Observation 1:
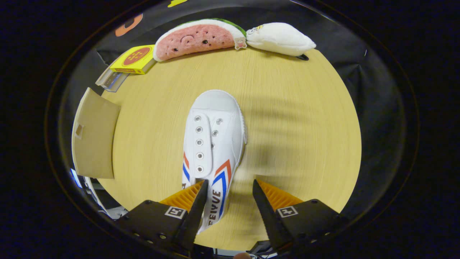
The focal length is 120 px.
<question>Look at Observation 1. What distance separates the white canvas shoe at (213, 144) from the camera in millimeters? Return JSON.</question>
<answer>{"answer_mm": 137}</answer>
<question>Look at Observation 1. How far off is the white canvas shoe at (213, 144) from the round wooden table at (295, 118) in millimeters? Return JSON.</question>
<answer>{"answer_mm": 148}</answer>
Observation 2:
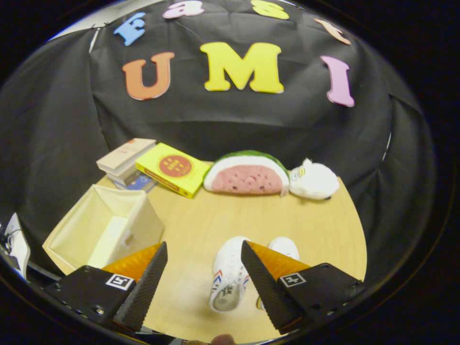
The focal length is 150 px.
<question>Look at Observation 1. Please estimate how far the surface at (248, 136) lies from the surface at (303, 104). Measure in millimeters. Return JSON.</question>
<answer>{"answer_mm": 136}</answer>
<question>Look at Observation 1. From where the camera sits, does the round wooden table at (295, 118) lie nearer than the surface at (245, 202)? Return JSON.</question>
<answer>{"answer": false}</answer>
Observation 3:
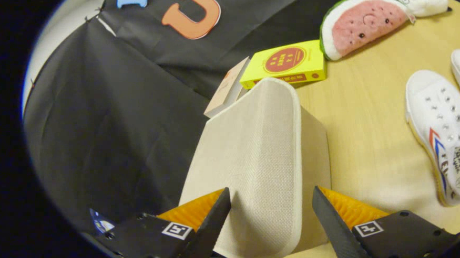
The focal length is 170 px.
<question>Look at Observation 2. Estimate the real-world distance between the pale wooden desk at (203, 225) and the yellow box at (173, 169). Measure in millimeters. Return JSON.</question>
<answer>{"answer_mm": 256}</answer>
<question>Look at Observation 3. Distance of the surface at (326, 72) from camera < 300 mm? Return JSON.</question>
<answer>{"answer": false}</answer>
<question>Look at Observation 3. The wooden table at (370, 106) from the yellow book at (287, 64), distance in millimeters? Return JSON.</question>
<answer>{"answer_mm": 270}</answer>
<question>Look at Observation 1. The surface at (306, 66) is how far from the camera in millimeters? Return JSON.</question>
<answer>{"answer_mm": 235}</answer>
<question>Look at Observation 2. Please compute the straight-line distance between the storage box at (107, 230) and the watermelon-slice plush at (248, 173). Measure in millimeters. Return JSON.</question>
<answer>{"answer_mm": 511}</answer>
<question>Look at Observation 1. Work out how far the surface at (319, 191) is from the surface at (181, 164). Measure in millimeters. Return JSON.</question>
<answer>{"answer_mm": 251}</answer>
